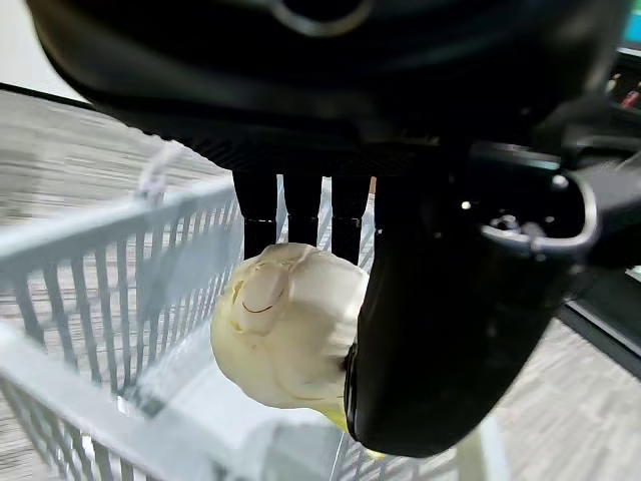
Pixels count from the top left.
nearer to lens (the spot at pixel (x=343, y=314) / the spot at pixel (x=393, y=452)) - The spot at pixel (x=393, y=452).
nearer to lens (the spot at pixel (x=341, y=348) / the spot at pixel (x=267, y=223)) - The spot at pixel (x=341, y=348).
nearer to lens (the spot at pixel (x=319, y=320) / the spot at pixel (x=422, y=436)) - The spot at pixel (x=422, y=436).
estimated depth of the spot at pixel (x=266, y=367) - 11.1 centimeters.
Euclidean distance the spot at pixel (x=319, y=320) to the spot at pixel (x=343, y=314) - 0.8 centimeters.
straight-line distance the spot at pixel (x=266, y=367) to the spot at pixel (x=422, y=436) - 5.9 centimeters.
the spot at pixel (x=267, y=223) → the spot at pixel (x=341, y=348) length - 7.7 centimeters.
